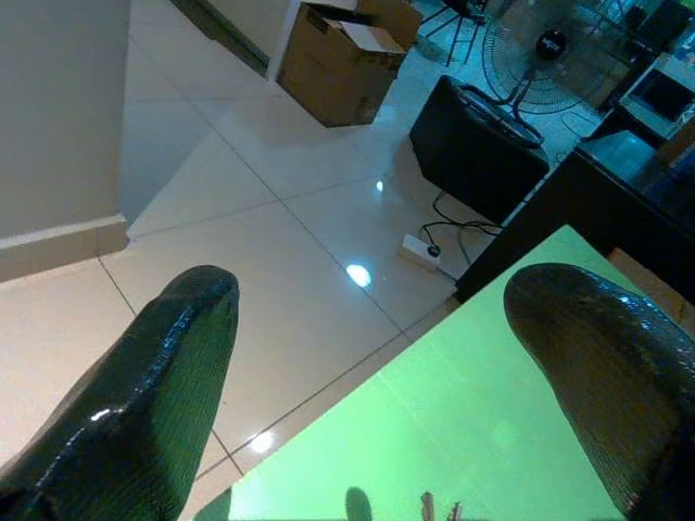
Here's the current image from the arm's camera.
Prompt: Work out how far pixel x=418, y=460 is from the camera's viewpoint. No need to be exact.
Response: About 30 centimetres.

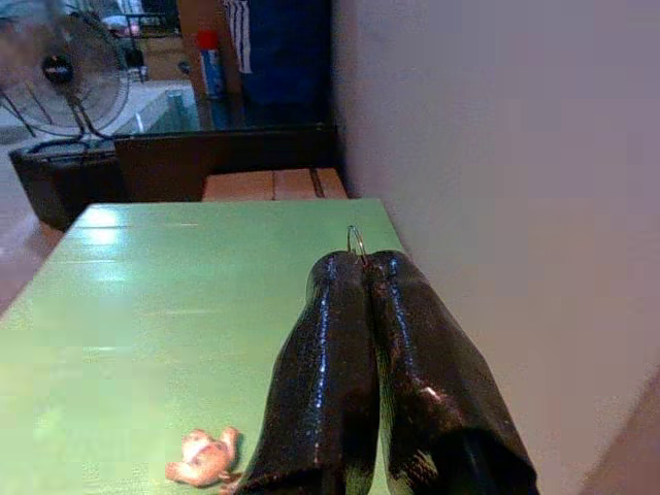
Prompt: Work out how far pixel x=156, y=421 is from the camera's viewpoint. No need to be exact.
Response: About 34 centimetres.

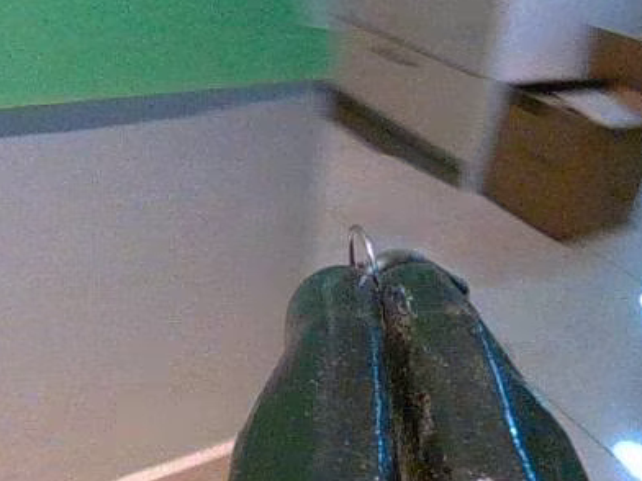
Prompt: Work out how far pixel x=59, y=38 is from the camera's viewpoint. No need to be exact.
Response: About 55 centimetres.

